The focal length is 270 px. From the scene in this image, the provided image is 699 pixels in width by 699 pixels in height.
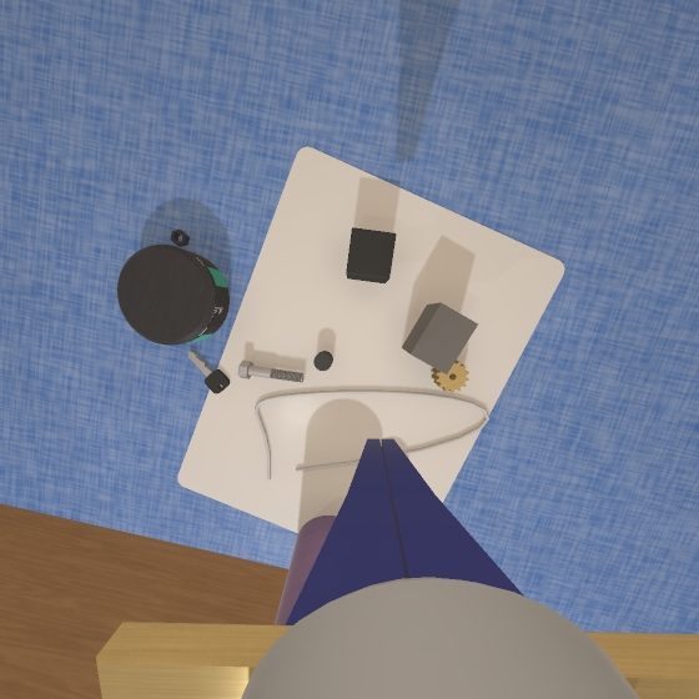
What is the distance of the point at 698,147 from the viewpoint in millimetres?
233

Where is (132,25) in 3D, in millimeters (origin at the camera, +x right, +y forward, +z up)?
(-186, 231, 279)

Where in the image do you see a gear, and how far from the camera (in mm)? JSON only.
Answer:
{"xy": [453, 380], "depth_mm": 246}

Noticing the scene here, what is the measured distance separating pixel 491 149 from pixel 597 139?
91 mm

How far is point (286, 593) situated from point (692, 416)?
413 millimetres

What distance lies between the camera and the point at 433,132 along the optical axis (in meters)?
0.237

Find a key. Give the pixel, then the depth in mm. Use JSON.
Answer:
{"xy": [211, 376], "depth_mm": 266}

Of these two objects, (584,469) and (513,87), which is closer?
(513,87)

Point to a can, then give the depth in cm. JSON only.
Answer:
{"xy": [172, 295], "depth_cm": 22.6}

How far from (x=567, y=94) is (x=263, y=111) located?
0.861 ft

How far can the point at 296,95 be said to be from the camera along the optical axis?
9.26 inches

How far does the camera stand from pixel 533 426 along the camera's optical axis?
26.9cm

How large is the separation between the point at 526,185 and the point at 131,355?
40.8 cm

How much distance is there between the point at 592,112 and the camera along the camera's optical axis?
0.760 feet

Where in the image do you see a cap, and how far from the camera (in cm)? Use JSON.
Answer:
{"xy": [323, 361], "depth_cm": 24.9}

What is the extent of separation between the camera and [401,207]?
0.245 meters

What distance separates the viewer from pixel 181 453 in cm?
28.3

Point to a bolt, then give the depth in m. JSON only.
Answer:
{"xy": [268, 372], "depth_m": 0.255}

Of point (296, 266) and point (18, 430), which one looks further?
point (18, 430)

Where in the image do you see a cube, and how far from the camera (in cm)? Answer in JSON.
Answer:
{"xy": [370, 255], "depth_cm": 21.6}

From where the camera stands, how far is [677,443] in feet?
0.880

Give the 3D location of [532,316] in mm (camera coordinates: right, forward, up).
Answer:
(173, 254, 31)
